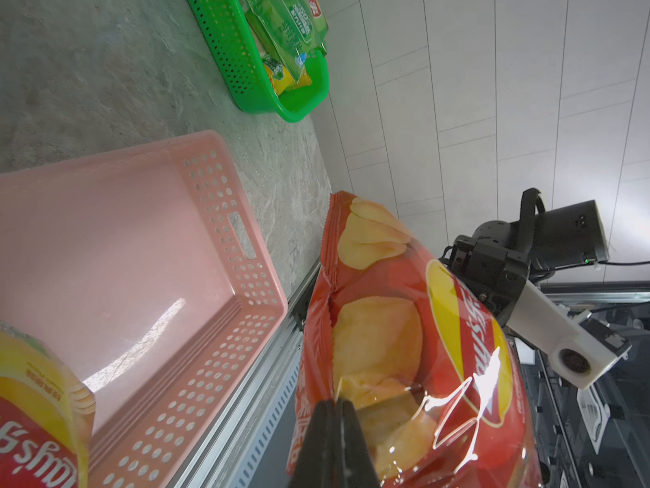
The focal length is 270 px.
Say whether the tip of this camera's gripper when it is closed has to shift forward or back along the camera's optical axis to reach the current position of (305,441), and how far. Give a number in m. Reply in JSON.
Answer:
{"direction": "back", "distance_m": 0.021}

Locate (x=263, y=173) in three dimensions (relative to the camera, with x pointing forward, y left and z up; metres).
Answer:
(0.531, 0.116, 0.125)

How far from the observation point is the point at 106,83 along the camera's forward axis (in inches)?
12.26

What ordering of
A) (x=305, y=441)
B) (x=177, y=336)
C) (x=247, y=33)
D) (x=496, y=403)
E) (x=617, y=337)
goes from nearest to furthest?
(x=305, y=441) → (x=496, y=403) → (x=617, y=337) → (x=177, y=336) → (x=247, y=33)

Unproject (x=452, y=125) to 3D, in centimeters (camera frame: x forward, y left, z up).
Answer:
(67.4, -31.9, 27.3)

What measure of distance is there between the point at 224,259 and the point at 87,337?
173 mm

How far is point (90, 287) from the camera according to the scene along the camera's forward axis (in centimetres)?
27.7

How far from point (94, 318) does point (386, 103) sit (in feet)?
2.29

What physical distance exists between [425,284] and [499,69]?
0.69m

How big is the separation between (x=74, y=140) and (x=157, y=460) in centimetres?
29.7

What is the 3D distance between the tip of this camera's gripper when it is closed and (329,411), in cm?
1.2

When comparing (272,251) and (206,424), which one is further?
(272,251)

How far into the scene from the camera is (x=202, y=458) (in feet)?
1.19

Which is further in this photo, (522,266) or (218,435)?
(218,435)

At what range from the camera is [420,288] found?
11.6 cm

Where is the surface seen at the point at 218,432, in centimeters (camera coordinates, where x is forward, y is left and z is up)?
(38.7, 15.1, -25.3)

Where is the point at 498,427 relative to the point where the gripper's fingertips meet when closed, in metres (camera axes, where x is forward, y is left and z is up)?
(0.014, -0.068, -0.017)

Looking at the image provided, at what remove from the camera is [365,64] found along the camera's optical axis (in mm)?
676

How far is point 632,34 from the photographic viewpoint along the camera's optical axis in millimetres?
507

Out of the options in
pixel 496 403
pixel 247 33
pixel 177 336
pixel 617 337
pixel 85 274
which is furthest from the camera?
pixel 247 33

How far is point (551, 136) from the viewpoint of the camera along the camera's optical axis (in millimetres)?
618

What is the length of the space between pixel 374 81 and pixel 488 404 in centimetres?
72.8

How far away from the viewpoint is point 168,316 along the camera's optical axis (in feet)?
1.11

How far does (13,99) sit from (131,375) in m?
0.26

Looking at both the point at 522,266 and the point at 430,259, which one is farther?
the point at 522,266

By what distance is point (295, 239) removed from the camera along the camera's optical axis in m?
0.61

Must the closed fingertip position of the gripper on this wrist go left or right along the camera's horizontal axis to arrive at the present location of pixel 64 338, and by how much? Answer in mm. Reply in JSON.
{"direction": "left", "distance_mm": 241}
